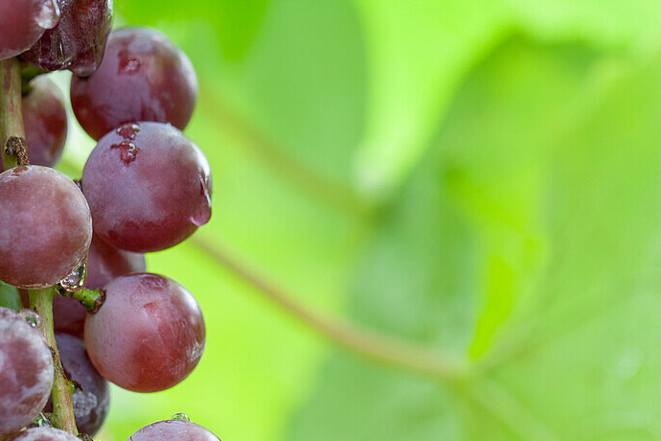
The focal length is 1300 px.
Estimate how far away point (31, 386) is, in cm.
14.9
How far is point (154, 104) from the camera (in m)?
0.183
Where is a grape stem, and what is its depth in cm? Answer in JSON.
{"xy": [11, 159], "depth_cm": 16.3}
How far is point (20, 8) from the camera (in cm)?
15.3
